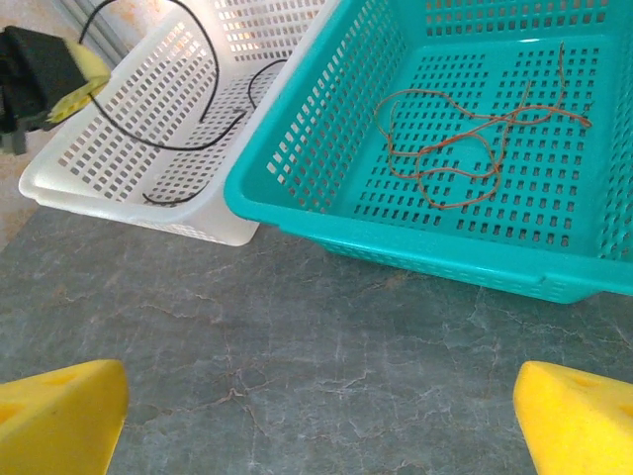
[INFO] the white basket @ (93,172) along-axis offset from the jaw tips: 35.0 centimeters
[INFO] the teal basket @ (552,237) fingertip range: 25.1 centimeters
